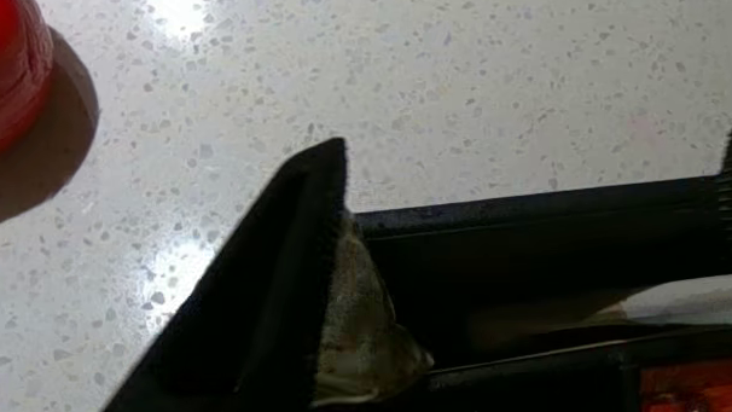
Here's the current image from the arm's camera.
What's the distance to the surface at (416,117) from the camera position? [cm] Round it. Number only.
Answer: 29
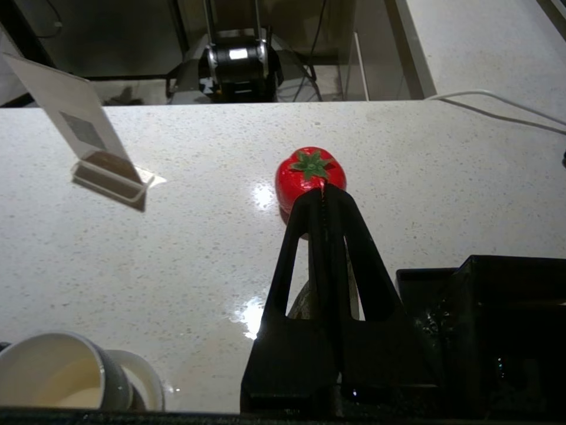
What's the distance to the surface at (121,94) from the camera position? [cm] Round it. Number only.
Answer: 185
